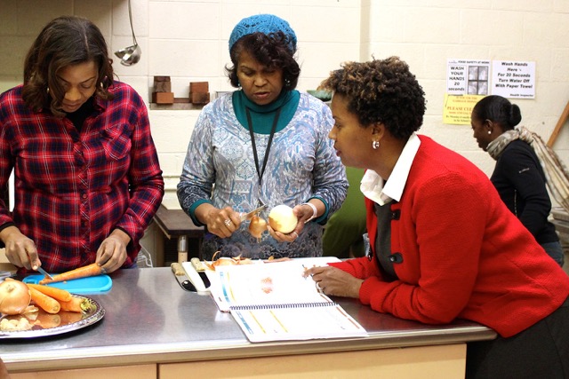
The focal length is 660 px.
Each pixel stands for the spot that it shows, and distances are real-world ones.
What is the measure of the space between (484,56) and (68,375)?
11.6ft

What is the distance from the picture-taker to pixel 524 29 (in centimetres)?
425

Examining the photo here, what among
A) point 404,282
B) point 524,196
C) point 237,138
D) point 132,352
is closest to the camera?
point 132,352

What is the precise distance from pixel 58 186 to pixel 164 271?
0.42 m

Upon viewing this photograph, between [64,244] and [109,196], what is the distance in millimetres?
195

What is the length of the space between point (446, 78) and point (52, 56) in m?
2.90

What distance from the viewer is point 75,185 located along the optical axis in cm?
193

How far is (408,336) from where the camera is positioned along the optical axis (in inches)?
61.8

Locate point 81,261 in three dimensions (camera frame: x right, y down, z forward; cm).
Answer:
(-61, 22, 199)

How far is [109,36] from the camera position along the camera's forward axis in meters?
3.75

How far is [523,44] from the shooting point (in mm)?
4258

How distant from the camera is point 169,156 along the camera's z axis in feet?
12.8

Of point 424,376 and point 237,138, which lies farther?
point 237,138

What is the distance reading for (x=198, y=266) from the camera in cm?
204

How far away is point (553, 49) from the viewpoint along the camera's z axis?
169 inches

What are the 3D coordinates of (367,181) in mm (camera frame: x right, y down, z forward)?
(229, -22, 1815)

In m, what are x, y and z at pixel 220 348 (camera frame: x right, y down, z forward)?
(-0.14, 0.35, 1.44)

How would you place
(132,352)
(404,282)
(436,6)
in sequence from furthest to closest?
(436,6)
(404,282)
(132,352)

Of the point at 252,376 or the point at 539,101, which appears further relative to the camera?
the point at 539,101

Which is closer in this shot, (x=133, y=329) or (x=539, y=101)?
(x=133, y=329)

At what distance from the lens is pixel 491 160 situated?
14.1 feet

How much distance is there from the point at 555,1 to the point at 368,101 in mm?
3209

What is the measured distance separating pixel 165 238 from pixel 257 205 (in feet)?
5.74
